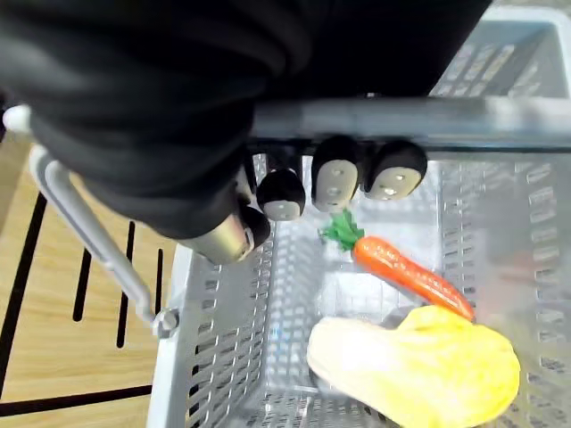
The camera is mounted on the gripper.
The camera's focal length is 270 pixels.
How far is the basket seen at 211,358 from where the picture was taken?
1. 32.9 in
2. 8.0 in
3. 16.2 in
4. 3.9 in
2

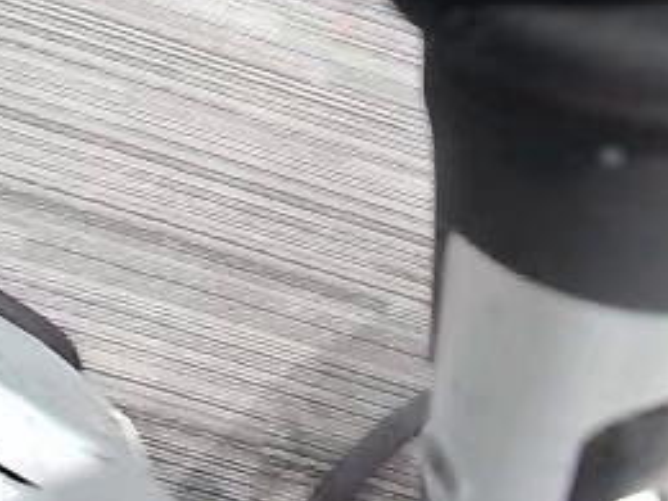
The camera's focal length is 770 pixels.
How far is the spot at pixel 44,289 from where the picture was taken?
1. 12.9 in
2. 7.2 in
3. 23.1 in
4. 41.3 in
3

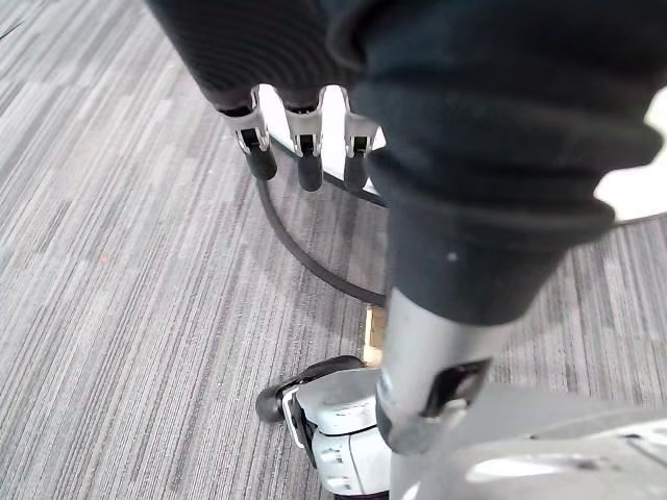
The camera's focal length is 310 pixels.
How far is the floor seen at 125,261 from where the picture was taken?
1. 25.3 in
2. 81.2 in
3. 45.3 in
1

